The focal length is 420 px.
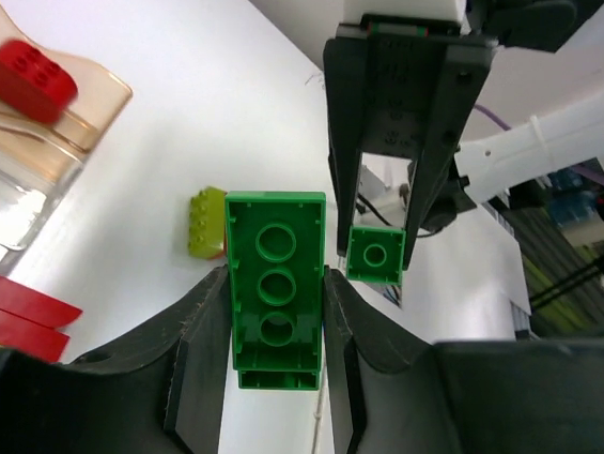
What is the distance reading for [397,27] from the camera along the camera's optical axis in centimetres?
20.8

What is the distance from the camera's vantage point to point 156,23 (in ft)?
1.58

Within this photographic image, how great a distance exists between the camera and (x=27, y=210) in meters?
0.31

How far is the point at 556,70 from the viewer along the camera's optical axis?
744 millimetres

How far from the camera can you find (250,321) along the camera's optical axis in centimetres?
14.0

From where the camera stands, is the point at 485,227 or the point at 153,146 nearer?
the point at 153,146

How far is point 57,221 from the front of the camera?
1.073 feet

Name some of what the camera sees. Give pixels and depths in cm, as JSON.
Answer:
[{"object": "tan bin", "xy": [98, 108], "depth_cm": 35.8}, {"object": "long green brick", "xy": [274, 236], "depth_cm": 13.2}, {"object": "rounded red brick", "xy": [22, 78], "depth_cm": 30.8}]

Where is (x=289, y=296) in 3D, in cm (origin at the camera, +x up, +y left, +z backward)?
(-2.2, 0.4, -13.5)

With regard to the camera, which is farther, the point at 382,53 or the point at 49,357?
the point at 49,357

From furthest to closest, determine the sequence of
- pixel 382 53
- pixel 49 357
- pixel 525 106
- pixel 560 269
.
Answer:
pixel 560 269 > pixel 525 106 > pixel 49 357 > pixel 382 53

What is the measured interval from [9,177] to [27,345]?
5.29 inches

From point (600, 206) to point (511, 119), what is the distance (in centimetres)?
417.7

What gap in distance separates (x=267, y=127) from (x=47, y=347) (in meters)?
0.37

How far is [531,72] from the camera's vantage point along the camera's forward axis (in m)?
0.75

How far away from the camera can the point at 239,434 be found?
14.49 inches

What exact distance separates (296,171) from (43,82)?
0.31 meters

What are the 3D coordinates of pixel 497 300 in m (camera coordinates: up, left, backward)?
(-0.151, -0.402, -0.863)
